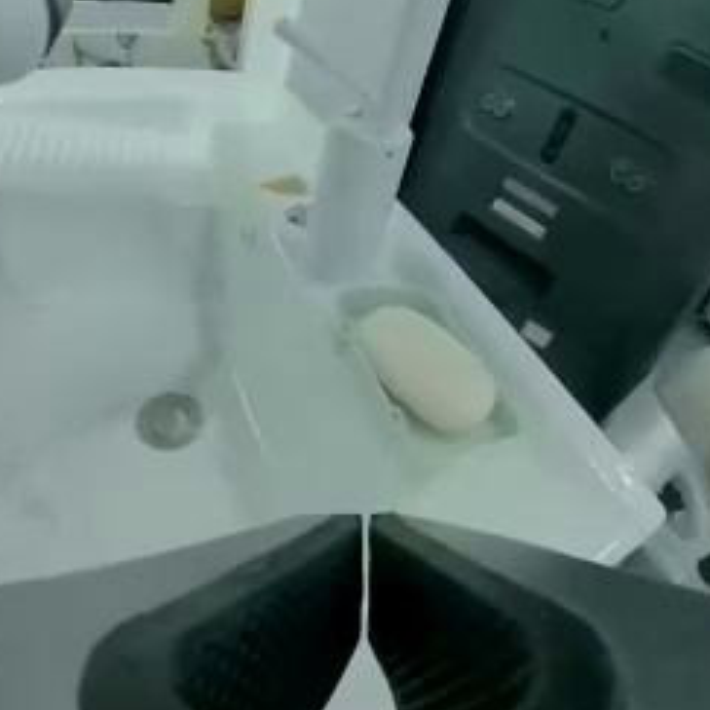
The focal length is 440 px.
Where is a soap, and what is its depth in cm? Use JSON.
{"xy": [425, 369], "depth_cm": 25.1}
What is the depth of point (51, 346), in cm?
37.2
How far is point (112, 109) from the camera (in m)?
0.480
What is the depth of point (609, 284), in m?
0.625
